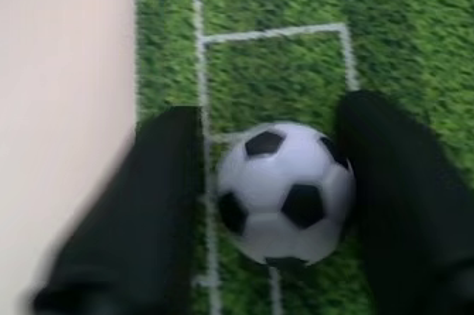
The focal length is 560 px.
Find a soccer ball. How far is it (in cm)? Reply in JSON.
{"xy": [285, 177], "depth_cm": 8.1}
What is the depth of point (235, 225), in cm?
8.5
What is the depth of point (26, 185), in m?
0.112
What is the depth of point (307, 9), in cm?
11.9
